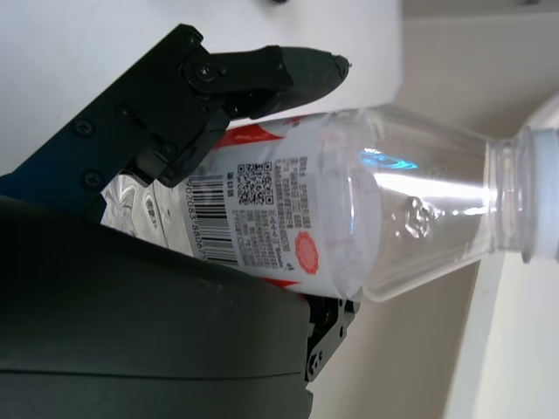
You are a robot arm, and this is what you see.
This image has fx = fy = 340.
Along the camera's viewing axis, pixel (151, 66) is 7.3 centimetres out.
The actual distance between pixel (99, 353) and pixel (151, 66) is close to 5.6 centimetres.
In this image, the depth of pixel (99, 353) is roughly 5.2 centimetres.
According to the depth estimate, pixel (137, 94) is 7.0 centimetres from the camera.
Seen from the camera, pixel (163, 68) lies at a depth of 7.4 centimetres.
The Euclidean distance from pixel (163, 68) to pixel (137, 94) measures 0.9 centimetres.
